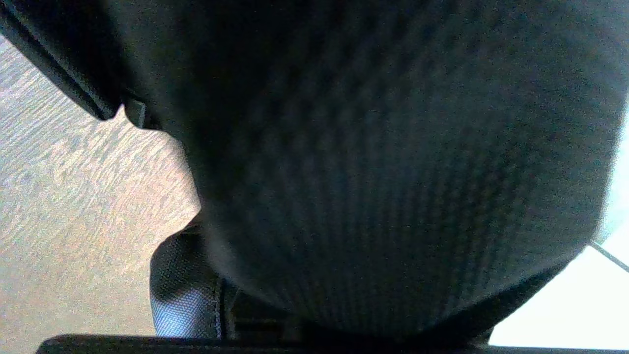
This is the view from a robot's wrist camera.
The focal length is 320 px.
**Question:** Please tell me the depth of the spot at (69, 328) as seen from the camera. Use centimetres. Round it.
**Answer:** 62

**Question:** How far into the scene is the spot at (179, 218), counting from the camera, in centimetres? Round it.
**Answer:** 56

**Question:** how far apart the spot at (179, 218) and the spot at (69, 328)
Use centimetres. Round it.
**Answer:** 35

